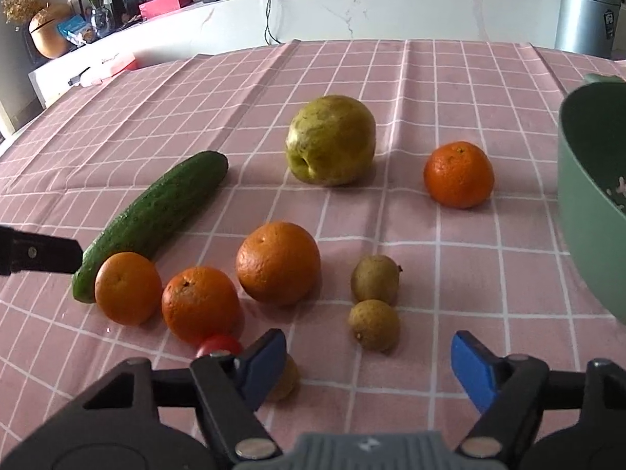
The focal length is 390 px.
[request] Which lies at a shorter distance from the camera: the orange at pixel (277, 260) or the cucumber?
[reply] The orange.
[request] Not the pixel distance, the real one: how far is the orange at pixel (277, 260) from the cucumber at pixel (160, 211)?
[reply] 4.5 inches.
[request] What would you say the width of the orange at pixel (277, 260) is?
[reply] 1.8 inches.
